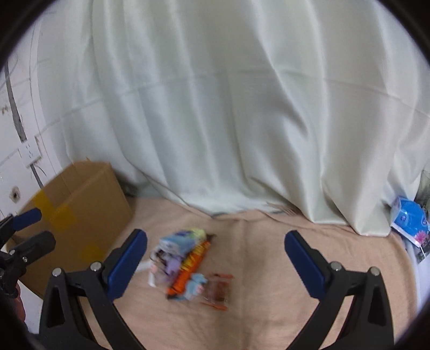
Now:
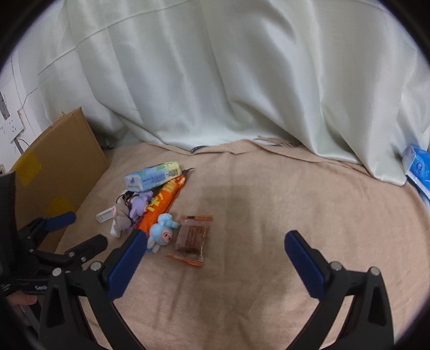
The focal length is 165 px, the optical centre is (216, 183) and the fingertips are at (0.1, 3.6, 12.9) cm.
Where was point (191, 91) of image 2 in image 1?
[212, 161]
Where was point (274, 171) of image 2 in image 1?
[279, 236]
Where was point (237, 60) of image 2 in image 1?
[256, 147]
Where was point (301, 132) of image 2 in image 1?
[301, 203]
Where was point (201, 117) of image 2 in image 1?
[220, 183]
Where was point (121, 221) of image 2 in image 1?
[160, 277]
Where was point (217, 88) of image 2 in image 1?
[235, 161]
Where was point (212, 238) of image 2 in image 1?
[233, 290]
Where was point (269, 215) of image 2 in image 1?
[277, 272]
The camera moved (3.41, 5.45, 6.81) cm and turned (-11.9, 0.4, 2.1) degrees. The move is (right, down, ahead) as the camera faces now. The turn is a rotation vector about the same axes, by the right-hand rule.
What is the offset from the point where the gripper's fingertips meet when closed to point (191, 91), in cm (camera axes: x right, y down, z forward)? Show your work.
Match in image 1: (212, 161)
Lens distortion: too large to triangulate
Depth ≈ 26.7 cm
Right of the camera ≈ -4.6 cm
Down from the camera ≈ -16.8 cm
From the fingertips = (right, down, depth) − fingertips = (-4.6, -16.8, 26.7) − (0.1, 3.6, 12.9) = (-4.7, -20.4, 13.8) cm
Between the fingers? no
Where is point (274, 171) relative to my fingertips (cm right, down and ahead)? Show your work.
Match in image 1: (279, 236)
Lens distortion: too large to triangulate
Depth ≈ 23.2 cm
Right of the camera ≈ 8.5 cm
Down from the camera ≈ -1.7 cm
From the fingertips = (right, down, depth) − fingertips = (8.5, -1.7, 23.2) − (0.1, 3.6, 12.9) = (8.4, -5.3, 10.3) cm
Between the fingers? no
